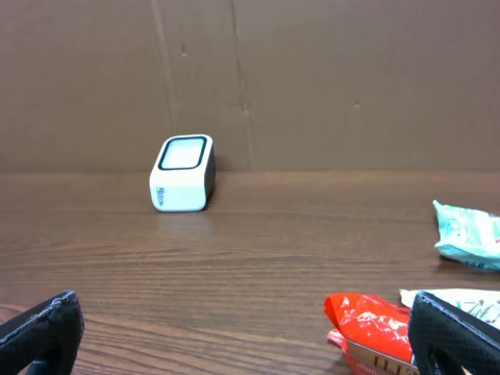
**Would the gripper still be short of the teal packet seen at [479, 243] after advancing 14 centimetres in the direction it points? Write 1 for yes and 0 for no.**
1

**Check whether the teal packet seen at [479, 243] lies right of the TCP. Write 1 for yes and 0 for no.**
1

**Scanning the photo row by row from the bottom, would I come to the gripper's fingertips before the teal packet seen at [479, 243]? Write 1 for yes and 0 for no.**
1

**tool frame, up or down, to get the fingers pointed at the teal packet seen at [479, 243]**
down

